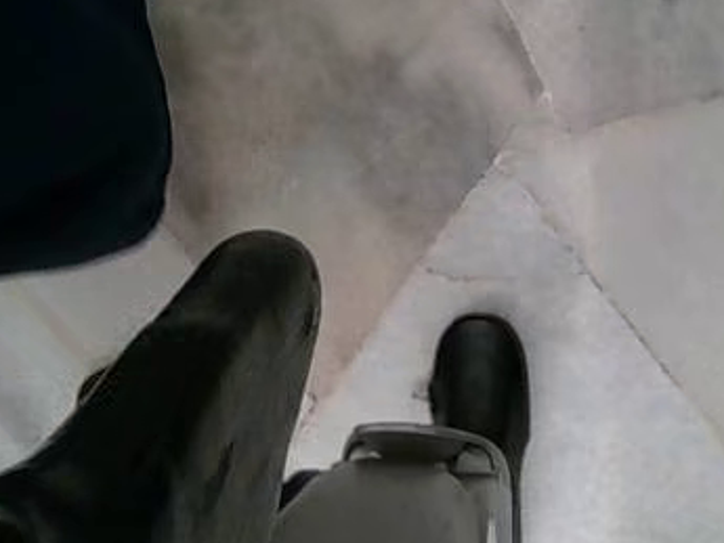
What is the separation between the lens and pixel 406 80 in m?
0.61

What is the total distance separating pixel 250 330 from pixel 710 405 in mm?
572

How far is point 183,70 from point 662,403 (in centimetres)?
42.9

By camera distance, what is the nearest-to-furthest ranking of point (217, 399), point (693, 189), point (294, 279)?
point (217, 399) → point (294, 279) → point (693, 189)

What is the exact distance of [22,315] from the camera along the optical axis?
68.3 centimetres

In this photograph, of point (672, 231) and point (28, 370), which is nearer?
point (672, 231)

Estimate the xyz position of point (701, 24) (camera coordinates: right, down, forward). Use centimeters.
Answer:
(24.0, -17.5, 56.2)

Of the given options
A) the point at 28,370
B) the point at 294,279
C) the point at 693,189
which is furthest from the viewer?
the point at 28,370

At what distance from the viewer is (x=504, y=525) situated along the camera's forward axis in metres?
0.36

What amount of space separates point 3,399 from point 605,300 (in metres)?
0.47

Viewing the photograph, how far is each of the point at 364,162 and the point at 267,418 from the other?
0.54 metres

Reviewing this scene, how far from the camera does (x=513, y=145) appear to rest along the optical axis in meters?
0.60

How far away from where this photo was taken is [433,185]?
0.61 metres

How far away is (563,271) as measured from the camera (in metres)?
0.60

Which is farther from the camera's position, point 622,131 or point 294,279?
point 622,131

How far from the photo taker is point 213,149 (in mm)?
643

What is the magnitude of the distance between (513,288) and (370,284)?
105 mm

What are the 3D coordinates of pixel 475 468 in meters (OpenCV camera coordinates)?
(0.047, 0.080, 0.351)

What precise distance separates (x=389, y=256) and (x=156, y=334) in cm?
54.4

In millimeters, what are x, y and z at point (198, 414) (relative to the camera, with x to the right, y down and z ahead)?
(-13, 11, 69)

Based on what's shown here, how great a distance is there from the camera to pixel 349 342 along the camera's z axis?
0.63 metres

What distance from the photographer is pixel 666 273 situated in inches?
22.88

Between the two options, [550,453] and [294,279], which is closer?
[294,279]
